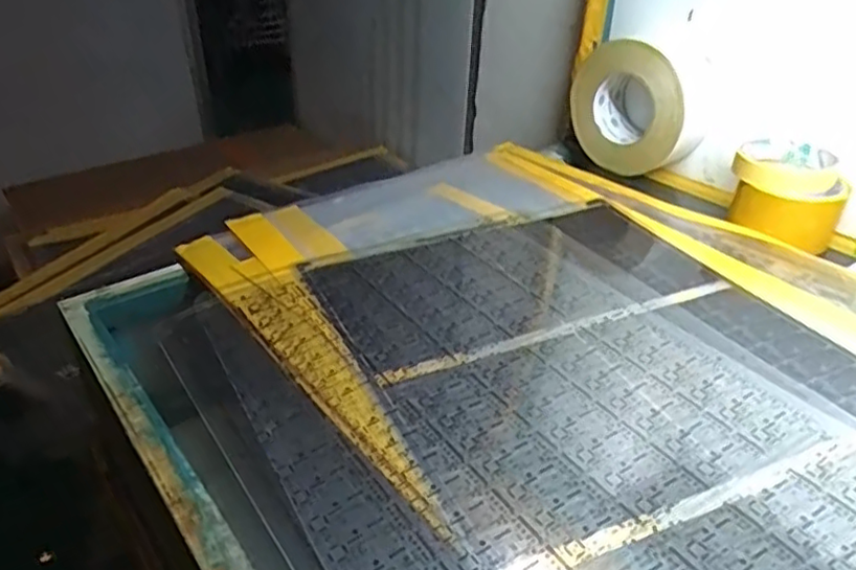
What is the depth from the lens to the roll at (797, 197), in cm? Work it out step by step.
Opposite edges: (732, 160), (846, 206)
True size parallel to the image plane ≈ 11.5 cm
Apparent size = √((846 - 732)² + (206 - 160)²) = 123 px
Focal length ≈ 670 px
Distance from the camera = focal length × true size / apparent size = 670 × 11.5 / 123 = 62.6 cm
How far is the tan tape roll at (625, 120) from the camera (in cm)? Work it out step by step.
Opposite edges: (637, 39), (637, 176)
True size parallel to the image plane ≈ 15.1 cm
Apparent size = 176 - 39 = 137 px
Distance from the camera = focal length × true size / apparent size = 670 × 15.1 / 137 = 73.8 cm
